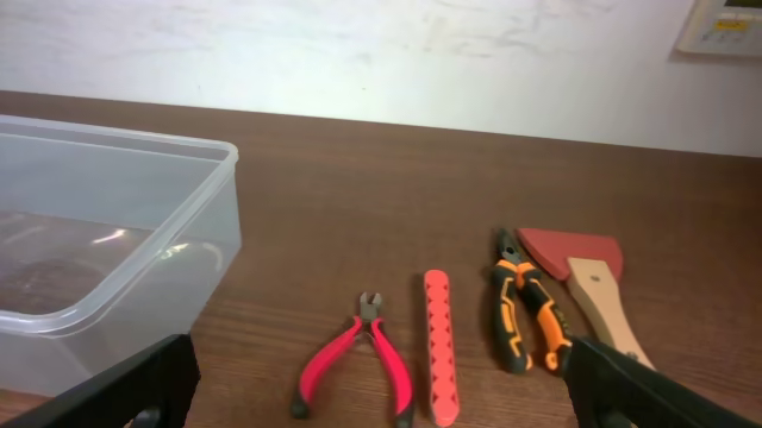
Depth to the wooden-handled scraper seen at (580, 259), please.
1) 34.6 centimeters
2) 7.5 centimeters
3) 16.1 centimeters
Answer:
1
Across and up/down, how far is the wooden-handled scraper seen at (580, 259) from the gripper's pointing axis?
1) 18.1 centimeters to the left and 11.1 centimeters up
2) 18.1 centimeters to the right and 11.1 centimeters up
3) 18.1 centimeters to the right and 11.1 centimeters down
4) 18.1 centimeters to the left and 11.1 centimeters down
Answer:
3
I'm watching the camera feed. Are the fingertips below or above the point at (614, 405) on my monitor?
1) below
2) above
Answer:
2
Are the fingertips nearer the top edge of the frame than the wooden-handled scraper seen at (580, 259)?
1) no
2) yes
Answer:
1
